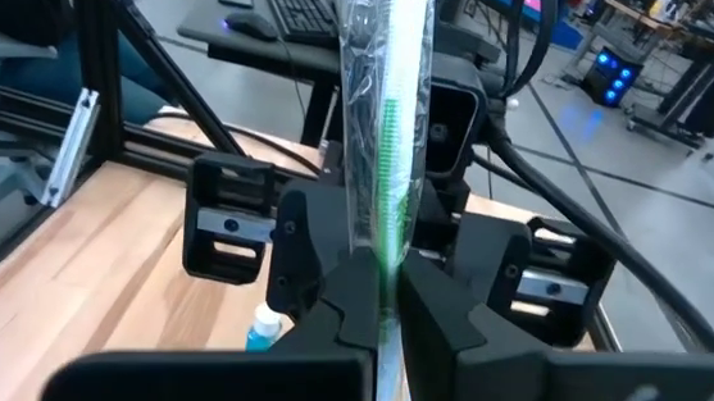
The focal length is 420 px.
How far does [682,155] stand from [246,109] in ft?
13.512

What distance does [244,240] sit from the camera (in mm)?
186

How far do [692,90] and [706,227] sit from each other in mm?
1704

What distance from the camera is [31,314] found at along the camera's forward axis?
0.394 m

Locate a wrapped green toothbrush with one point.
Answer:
[385, 115]

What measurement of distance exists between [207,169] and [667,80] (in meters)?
5.776

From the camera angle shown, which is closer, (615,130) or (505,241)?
(505,241)

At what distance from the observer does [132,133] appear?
60.4cm

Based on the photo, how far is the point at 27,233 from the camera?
454mm

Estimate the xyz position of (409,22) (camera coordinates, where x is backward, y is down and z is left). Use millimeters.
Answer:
(-89, -38, -11)

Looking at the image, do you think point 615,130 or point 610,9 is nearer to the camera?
point 615,130

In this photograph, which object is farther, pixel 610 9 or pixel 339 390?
pixel 610 9

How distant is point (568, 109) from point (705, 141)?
1373 millimetres

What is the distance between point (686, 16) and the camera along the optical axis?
4124 mm

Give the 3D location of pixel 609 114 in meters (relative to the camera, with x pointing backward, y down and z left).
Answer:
(-4.431, -0.909, -2.670)

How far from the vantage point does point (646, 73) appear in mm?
4728

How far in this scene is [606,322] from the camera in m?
0.597

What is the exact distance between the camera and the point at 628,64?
437.7 centimetres
